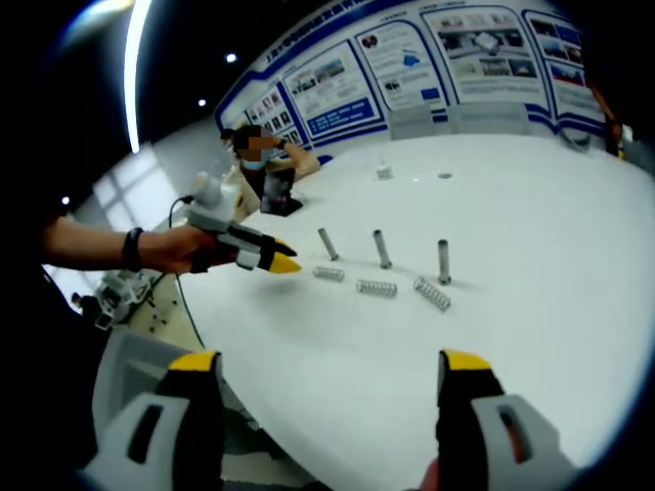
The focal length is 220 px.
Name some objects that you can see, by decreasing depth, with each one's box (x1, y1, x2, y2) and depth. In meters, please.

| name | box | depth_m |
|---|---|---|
| metal spring | [313, 267, 345, 281] | 0.313 |
| metal pin | [374, 230, 392, 269] | 0.286 |
| metal spring | [356, 279, 397, 298] | 0.251 |
| metal pin | [438, 239, 451, 285] | 0.225 |
| metal spring | [413, 276, 451, 312] | 0.218 |

